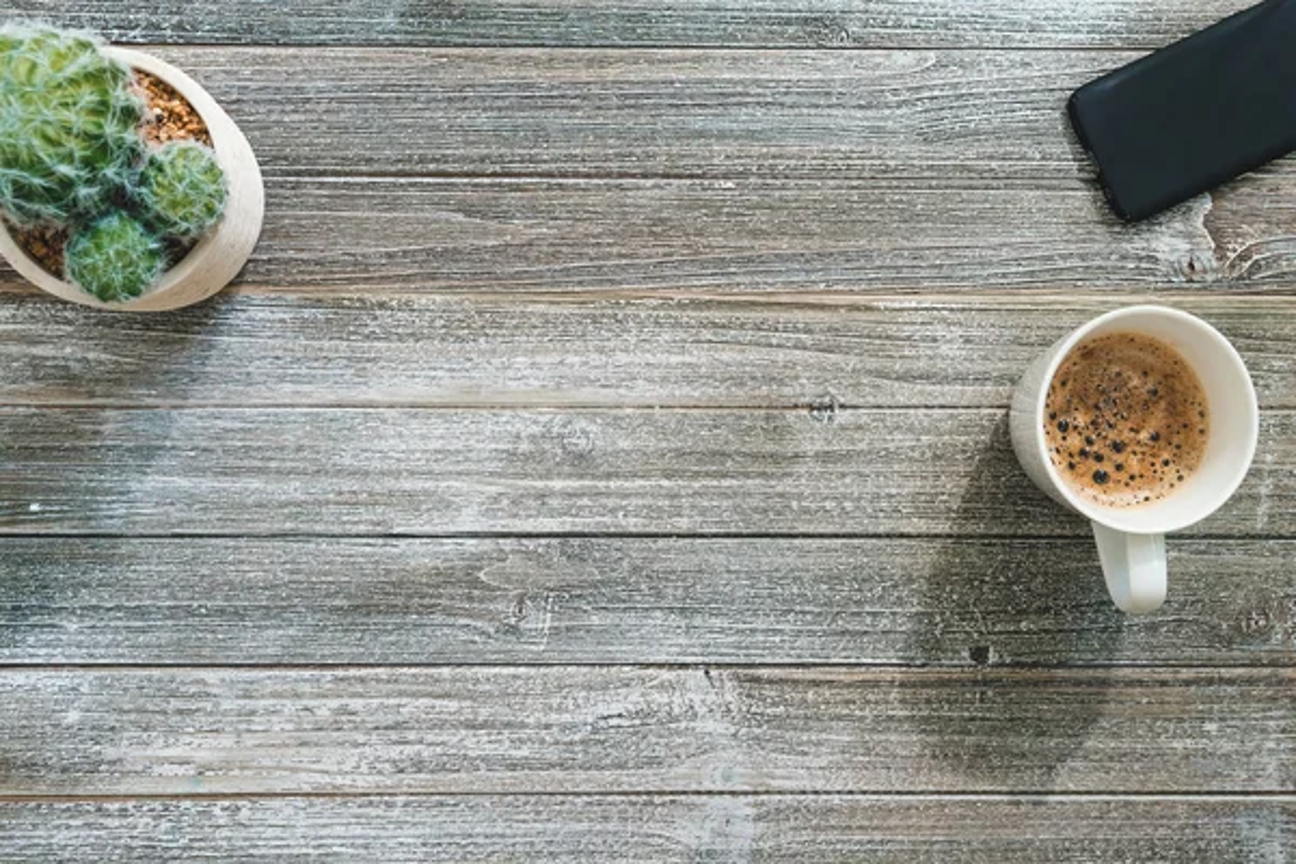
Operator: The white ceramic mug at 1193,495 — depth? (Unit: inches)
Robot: about 28.8 in
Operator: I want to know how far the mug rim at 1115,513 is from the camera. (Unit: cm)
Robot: about 73.4 cm
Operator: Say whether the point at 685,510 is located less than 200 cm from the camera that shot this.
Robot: yes
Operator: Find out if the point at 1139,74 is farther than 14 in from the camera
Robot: yes
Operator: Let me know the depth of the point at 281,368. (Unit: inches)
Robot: about 30.5 in
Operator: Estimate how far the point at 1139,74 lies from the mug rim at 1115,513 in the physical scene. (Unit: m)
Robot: about 0.189 m
